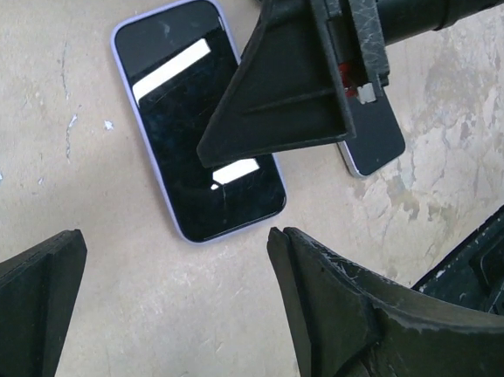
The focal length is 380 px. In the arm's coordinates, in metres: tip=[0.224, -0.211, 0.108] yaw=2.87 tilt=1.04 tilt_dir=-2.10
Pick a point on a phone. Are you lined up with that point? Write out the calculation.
Phone: at (172, 44)
Where the gripper would land if it went straight down: (126, 235)
Offset right in the picture ≈ 0.024 m
Offset up in the picture ≈ 0.126 m
Picture right, in the arm's axes = (cos(yaw), sin(yaw)) = (cos(2.87), sin(2.87)) = (-0.963, 0.268)
Picture up, in the arm's axes = (-sin(yaw), cos(yaw)) = (-0.268, -0.963)
Move = offset right · picture right + offset up · picture up = 0.024 · (-0.963, 0.268) + 0.126 · (-0.268, -0.963) = (-0.057, -0.115) m
Goal = tip + move = (0.224, -0.211) + (-0.057, -0.115) = (0.167, -0.326) m
Distance to move = √((-0.057)² + (-0.115)²) = 0.128 m
Lined up (within 0.02 m)? 0.128 ≥ 0.02, so no
